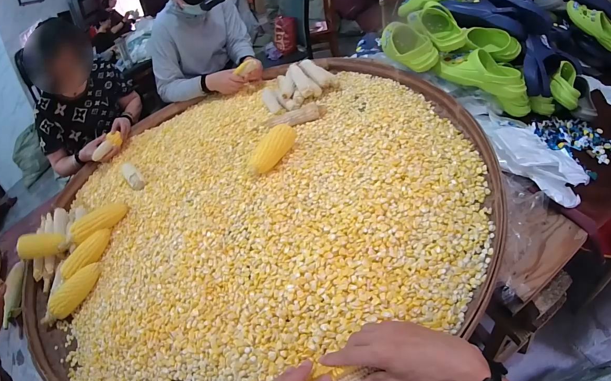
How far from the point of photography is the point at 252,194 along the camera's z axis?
67.7cm

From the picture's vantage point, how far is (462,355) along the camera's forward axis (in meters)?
0.27

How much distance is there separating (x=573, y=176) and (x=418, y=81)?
472 mm

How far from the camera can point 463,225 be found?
0.49 metres

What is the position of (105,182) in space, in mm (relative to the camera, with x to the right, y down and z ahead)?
(-646, -20, 887)

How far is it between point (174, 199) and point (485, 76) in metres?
0.82

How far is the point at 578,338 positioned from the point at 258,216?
110.7cm

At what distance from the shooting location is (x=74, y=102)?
1.01m

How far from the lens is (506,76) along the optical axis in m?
0.65

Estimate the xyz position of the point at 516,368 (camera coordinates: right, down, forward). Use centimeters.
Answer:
(65.4, 59.1, 74.9)

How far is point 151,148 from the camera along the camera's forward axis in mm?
939

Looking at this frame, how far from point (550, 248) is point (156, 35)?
55.40 inches

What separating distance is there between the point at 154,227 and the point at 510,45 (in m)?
1.03

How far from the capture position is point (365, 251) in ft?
1.69

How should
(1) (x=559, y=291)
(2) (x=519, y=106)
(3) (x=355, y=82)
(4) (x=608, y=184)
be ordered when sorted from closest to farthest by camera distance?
(1) (x=559, y=291)
(4) (x=608, y=184)
(2) (x=519, y=106)
(3) (x=355, y=82)

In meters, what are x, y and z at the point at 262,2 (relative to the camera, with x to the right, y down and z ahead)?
(-0.790, -3.043, 4.549)

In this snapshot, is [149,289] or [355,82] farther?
[355,82]

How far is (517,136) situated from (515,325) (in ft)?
1.37

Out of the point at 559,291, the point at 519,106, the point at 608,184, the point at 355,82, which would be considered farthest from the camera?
the point at 355,82

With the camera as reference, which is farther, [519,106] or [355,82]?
[355,82]

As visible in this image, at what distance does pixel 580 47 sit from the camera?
83.3 cm

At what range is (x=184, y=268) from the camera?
57.6 cm

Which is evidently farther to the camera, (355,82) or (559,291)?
(355,82)
